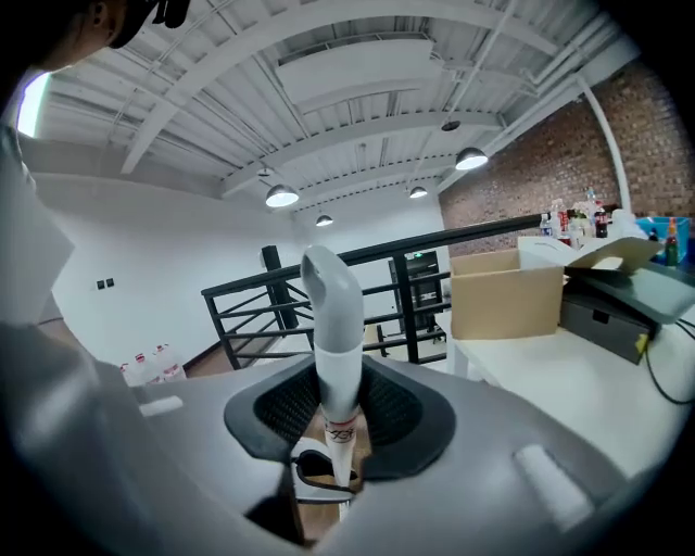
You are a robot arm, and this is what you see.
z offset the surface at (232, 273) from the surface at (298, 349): 0.79 metres
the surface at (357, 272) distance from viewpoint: 6.18 metres
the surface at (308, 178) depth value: 3.76 metres
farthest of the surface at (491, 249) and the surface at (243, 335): the surface at (491, 249)
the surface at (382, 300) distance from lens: 6.28 metres
